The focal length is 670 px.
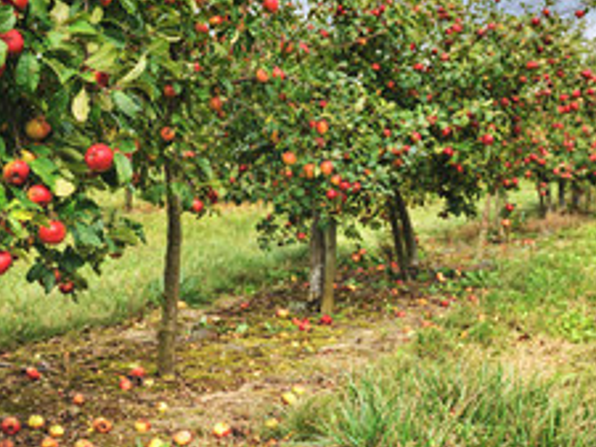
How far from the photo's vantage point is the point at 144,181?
4.19m

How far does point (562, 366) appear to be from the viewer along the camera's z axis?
18.0ft

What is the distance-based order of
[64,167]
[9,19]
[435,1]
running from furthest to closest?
[435,1], [64,167], [9,19]

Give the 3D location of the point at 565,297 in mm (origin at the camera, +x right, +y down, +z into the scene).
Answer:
(2879, 749, 8063)

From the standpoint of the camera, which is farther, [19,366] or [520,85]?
[520,85]

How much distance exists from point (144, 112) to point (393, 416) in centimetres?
214

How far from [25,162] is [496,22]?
7.79m

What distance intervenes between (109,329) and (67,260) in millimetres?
4083

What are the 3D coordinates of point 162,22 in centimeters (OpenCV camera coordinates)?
(-83, -123, 389)

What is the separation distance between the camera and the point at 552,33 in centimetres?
899

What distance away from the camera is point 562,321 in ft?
22.7

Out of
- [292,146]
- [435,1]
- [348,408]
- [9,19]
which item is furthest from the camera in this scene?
[435,1]

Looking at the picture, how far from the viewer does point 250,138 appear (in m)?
6.69

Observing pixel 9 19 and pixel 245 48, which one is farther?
pixel 245 48

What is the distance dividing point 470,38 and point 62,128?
691 centimetres

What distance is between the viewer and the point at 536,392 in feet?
13.9

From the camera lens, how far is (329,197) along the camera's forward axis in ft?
21.9

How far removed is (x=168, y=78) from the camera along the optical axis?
13.8 feet

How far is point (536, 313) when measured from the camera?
286 inches

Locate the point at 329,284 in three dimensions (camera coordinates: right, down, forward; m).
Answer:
(0.29, 0.62, 7.66)

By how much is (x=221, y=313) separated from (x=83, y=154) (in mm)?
5293

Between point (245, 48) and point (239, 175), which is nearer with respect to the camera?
point (245, 48)

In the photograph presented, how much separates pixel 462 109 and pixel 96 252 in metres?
6.10
